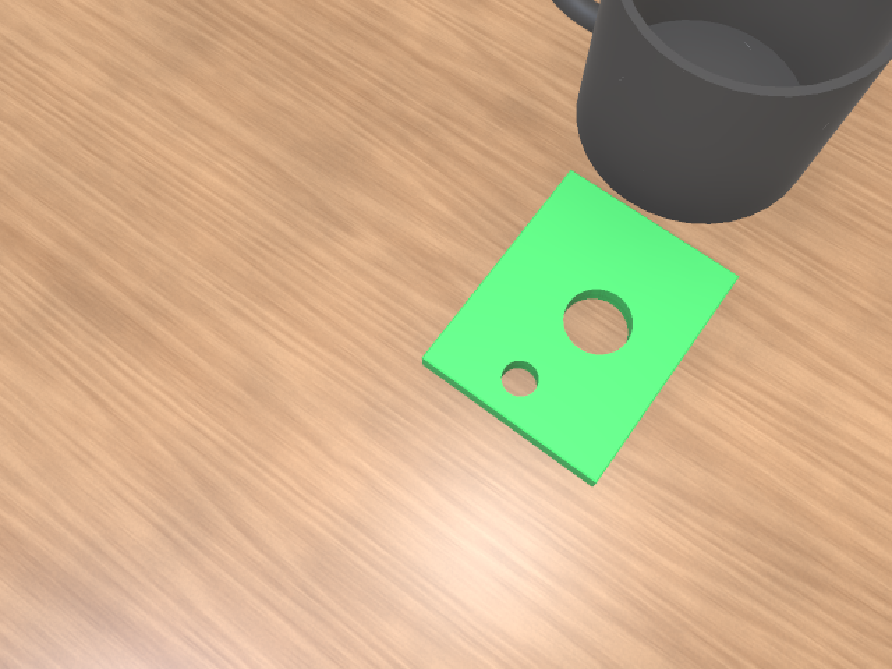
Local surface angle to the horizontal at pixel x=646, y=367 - 0°
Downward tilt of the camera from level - 71°
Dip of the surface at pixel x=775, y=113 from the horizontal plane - 90°
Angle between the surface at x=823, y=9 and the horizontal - 90°
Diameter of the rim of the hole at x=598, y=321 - 1 in
